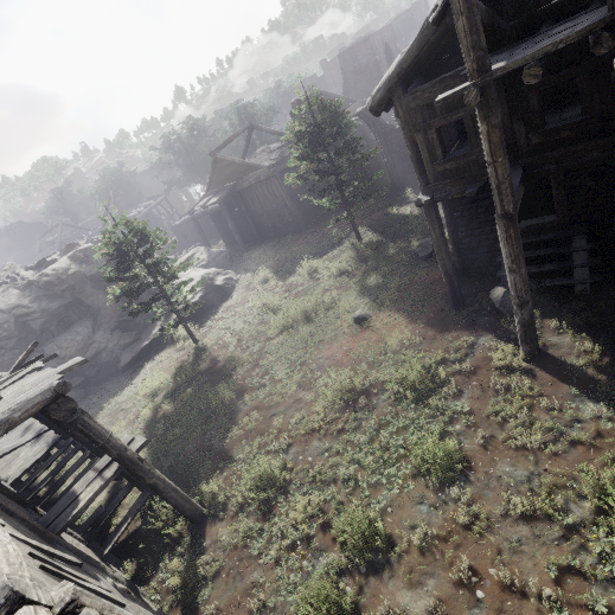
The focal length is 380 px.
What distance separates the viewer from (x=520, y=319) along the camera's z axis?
1015cm

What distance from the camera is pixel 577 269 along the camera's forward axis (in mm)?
12316

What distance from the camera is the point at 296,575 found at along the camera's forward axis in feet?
27.0

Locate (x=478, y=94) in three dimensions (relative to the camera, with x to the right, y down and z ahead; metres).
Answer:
(3.22, -4.04, 7.33)

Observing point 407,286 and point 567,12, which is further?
point 407,286

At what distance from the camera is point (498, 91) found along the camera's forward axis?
30.9ft

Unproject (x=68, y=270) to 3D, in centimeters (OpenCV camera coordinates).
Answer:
(-1468, -225, 2252)

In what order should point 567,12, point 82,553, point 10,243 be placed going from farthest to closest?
point 10,243 → point 567,12 → point 82,553

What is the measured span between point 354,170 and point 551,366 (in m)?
26.9

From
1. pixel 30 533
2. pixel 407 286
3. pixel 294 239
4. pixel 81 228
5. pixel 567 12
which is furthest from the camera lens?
pixel 81 228

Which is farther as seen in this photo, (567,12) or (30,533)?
(567,12)

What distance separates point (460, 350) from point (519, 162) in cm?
554

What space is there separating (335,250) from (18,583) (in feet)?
69.0

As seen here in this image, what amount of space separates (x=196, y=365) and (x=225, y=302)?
6759 mm

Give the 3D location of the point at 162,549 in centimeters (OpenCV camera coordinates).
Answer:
(-395, 657, 1017)

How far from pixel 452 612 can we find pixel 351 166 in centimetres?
1841

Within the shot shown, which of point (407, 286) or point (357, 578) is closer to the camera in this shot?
point (357, 578)

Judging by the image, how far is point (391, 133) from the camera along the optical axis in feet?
85.3

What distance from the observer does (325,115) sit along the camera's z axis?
735 inches

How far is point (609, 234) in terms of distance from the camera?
12.3 metres

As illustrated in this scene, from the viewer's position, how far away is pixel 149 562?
32.6ft

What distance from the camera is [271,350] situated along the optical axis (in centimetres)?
1664

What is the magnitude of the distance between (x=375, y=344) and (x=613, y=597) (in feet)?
29.6
